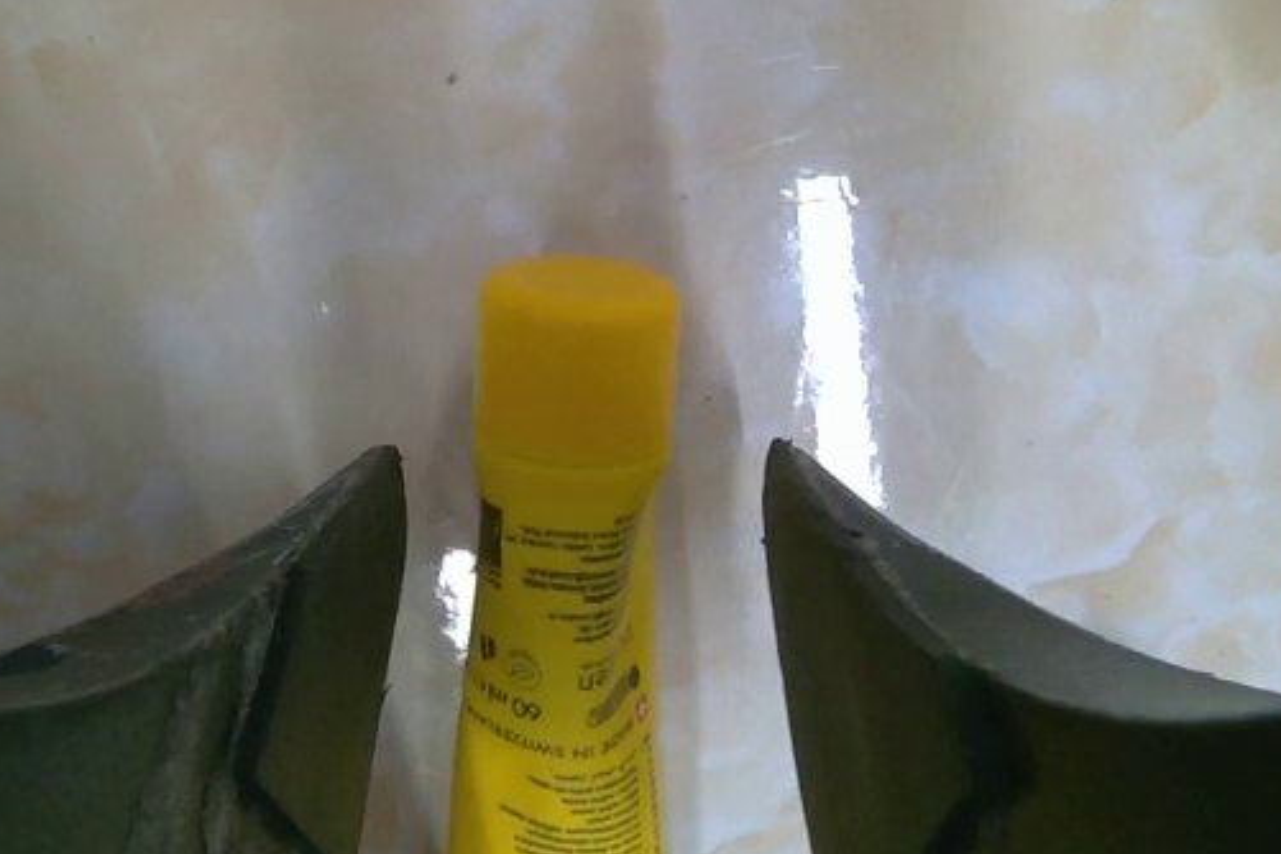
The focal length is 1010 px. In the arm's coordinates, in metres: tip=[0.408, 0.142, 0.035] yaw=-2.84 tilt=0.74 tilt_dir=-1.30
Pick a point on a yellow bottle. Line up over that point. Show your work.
Yellow bottle: at (553, 827)
Where the gripper would land: (588, 466)
Offset right in the picture ≈ -0.006 m
Offset up in the picture ≈ -0.055 m
Picture right, in the arm's axes = (cos(yaw), sin(yaw)) = (cos(-2.84), sin(-2.84)) = (-0.955, -0.297)
Picture up, in the arm's axes = (-sin(yaw), cos(yaw)) = (0.297, -0.955)
Move = offset right × picture right + offset up × picture up = -0.006 × (-0.955, -0.297) + (-0.055) × (0.297, -0.955) = (-0.011, 0.054) m
Target = tip + move = (0.408, 0.142) + (-0.011, 0.054) = (0.397, 0.196) m
Length of the move = √((-0.011)² + 0.054²) = 0.055 m
Lined up to begin with (within 0.02 m)? 0.055 ≥ 0.02, so no
